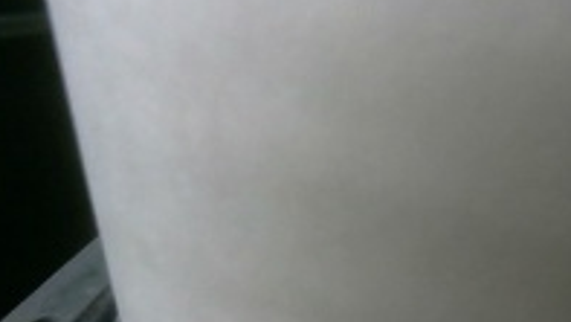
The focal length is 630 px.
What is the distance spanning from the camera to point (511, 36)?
0.04 metres

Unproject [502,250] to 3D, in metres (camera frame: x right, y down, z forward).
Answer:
(0.015, 0.006, 0.041)

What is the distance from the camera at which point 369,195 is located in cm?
4.2

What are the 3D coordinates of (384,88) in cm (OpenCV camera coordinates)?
(0.6, -0.5, 3.9)

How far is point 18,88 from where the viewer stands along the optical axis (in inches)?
43.59

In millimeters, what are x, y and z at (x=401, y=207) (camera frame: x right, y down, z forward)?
(8, 3, 41)

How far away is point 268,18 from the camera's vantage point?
41mm

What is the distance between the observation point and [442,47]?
0.04 m

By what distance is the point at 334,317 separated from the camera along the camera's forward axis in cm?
4.6

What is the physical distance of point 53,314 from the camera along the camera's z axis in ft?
0.24

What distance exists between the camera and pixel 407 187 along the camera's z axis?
4.1cm

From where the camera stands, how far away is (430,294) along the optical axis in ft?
0.14
